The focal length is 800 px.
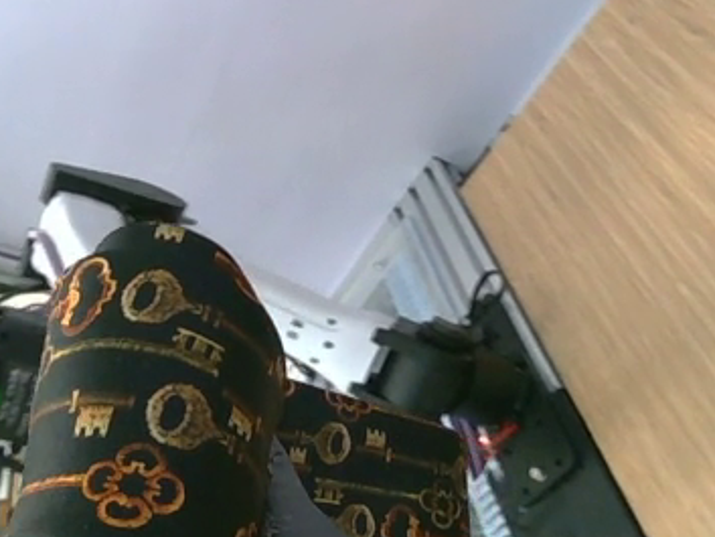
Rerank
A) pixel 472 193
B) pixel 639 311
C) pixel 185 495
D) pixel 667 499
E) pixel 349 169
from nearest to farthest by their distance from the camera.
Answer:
pixel 185 495
pixel 667 499
pixel 639 311
pixel 472 193
pixel 349 169

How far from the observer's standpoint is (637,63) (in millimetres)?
702

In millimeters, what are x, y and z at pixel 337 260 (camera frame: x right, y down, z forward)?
(-27, -9, 986)

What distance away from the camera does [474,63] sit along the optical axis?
0.85 meters

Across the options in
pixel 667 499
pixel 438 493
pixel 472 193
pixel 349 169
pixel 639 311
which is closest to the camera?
pixel 438 493

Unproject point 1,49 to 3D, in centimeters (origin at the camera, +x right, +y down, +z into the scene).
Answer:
(-33.3, -20.5, 72.3)

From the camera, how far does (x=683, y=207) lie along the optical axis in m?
0.62

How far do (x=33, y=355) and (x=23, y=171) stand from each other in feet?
1.82

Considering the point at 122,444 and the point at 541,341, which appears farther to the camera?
the point at 541,341

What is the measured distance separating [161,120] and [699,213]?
501 mm

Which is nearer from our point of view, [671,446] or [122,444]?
[122,444]

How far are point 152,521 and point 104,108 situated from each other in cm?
76.2

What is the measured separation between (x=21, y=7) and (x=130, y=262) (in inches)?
27.67

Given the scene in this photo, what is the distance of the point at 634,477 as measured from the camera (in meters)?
0.58

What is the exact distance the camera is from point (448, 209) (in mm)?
863

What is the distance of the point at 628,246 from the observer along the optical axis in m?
0.65

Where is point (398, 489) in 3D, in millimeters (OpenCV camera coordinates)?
(8, 45, 160)

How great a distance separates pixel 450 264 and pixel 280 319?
0.871ft

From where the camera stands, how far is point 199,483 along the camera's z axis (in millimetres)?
88

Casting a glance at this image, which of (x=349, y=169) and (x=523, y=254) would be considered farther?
(x=349, y=169)

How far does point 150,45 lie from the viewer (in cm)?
75.7

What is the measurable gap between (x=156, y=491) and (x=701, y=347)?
55.1 centimetres

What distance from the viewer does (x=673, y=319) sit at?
59.7cm
